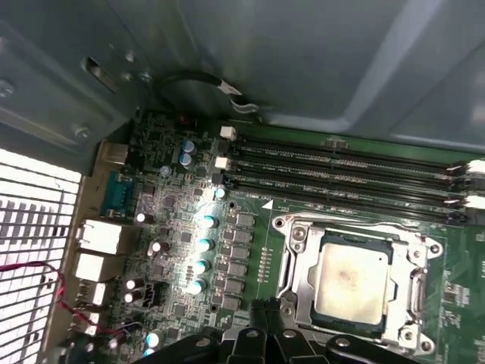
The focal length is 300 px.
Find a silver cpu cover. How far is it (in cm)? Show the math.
Pixel: (349, 283)
Edges: (280, 272), (423, 291)
Size in the image = √((423 − 280)² + (291 − 272)²) = 144 px
Physical size ≈ 8.3 cm
Depth = focal length × physical size / size in the image = 300 × 8.3 / 144 = 17.3 cm
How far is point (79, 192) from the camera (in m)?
0.173
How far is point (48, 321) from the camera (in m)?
0.163
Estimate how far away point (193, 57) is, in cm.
14.2
